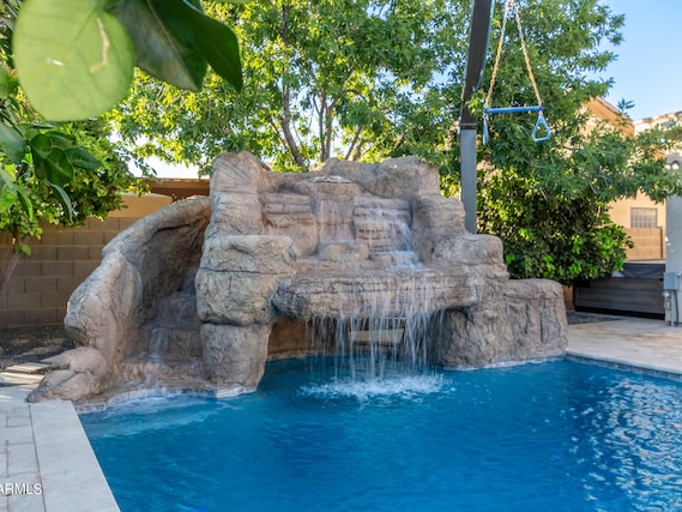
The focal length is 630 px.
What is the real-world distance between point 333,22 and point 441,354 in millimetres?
5562

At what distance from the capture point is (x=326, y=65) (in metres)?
10.8

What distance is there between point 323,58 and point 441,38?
7.01 feet

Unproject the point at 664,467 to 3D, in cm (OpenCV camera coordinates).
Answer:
(267, 174, 518)

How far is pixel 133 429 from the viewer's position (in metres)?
5.97

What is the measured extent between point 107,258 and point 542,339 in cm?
622

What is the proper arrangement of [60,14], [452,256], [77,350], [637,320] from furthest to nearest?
[637,320] > [452,256] > [77,350] > [60,14]

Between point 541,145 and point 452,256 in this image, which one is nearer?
point 452,256

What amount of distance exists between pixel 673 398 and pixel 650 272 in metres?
5.86

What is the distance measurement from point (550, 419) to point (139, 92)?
8.26m

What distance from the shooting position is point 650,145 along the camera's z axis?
35.5 ft

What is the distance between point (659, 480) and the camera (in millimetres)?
4923

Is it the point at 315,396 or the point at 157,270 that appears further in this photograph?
the point at 157,270

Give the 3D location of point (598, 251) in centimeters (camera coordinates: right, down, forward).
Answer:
(528, -10, 1285)

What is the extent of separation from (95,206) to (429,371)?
5.49m

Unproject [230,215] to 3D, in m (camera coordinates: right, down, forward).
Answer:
(-1.40, -0.52, 7.94)

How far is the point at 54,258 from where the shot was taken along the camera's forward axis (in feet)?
33.9

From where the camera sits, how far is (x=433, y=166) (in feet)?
33.0

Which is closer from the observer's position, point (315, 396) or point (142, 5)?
point (142, 5)

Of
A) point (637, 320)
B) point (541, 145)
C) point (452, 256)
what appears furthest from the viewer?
point (637, 320)

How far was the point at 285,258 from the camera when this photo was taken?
285 inches

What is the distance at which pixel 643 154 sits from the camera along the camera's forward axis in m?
11.2

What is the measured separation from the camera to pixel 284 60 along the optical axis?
10.3 meters
